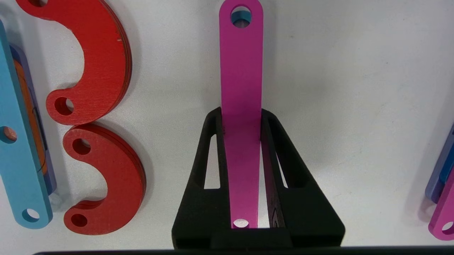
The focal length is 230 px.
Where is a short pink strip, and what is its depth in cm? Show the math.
Position in the image: (241, 89)
Edges: (221, 114), (261, 114)
Span in pixels = 261 - 221 = 40 px
Actual span ≈ 1.9 cm
Distance = focal length · actual span / span in pixels = 230 · 1.9 / 40 = 10.9 cm
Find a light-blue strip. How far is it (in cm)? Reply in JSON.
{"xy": [19, 148], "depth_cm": 11.9}
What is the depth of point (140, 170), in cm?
13.2
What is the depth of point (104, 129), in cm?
12.6
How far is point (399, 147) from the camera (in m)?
0.131
